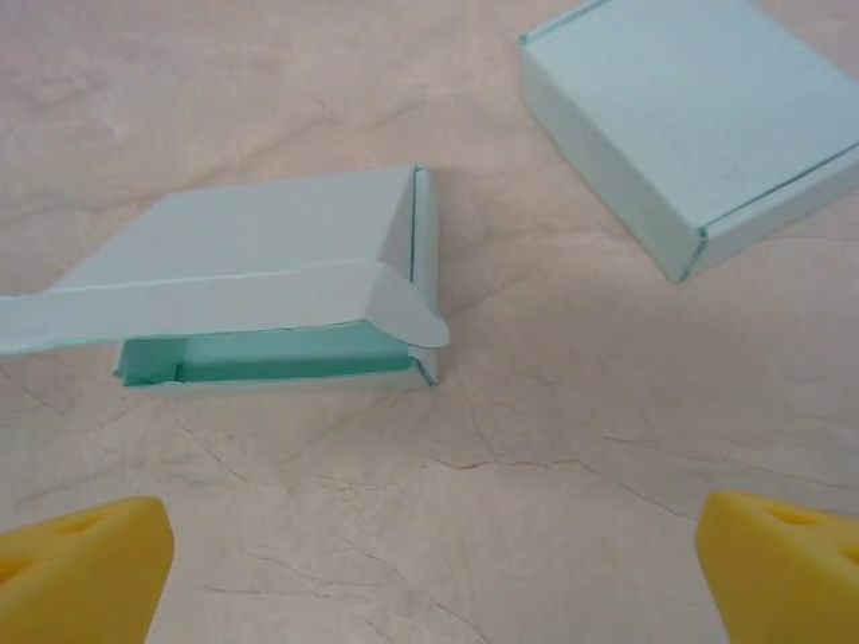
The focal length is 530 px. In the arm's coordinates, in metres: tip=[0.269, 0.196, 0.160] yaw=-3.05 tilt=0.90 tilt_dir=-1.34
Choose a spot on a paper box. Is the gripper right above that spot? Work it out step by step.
Paper box: at (708, 126)
Where the gripper would land: (491, 548)
Gap right in the image: about 0.113 m
Gap up in the image: about 0.173 m
Image right, in the arm's axes = (cos(yaw), sin(yaw)) = (cos(-3.05), sin(-3.05)) = (-0.996, -0.091)
Image up, in the arm's axes = (-sin(yaw), cos(yaw)) = (0.091, -0.996)
Move = gap right * image right + gap up * image up = 0.113 * (-0.996, -0.091) + 0.173 * (0.091, -0.996) = (-0.097, -0.183) m
Goal = tip + move = (0.269, 0.196) + (-0.097, -0.183) = (0.172, 0.013) m
Distance to move = sqrt((-0.097)^2 + (-0.183)^2) = 0.207 m
Lined up (within 0.02 m)? 0.207 >= 0.02, so no
